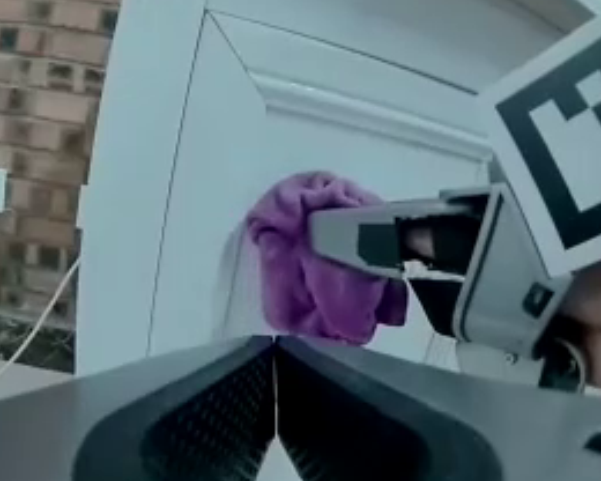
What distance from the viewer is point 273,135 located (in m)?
0.21

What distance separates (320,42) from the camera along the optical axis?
0.653ft

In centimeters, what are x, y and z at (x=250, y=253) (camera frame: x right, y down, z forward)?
(-3.3, 0.9, 23.3)

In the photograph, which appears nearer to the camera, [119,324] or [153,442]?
[153,442]

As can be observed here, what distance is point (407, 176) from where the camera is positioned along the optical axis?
254 mm

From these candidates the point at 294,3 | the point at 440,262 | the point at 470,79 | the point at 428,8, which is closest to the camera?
the point at 440,262

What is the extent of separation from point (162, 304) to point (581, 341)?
0.22 meters

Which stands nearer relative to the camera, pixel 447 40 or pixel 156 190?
pixel 156 190

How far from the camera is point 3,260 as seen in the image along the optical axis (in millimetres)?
579

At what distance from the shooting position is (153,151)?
0.627ft

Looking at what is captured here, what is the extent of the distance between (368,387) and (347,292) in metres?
0.11

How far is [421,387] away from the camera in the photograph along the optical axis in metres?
0.08

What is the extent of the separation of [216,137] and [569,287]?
0.19 m

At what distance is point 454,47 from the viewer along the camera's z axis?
22.8 cm

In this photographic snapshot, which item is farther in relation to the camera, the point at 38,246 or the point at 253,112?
the point at 38,246

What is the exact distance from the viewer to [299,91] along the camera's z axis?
0.20 meters

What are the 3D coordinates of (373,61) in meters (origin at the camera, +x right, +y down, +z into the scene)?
(0.051, -0.119, 0.213)

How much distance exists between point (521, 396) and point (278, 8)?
0.724 ft

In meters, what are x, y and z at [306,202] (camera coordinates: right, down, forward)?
(0.003, -0.022, 0.201)

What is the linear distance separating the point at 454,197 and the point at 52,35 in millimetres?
714

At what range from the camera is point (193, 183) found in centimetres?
20.5

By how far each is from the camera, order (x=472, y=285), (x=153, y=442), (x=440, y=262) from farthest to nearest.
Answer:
(x=440, y=262) > (x=472, y=285) > (x=153, y=442)
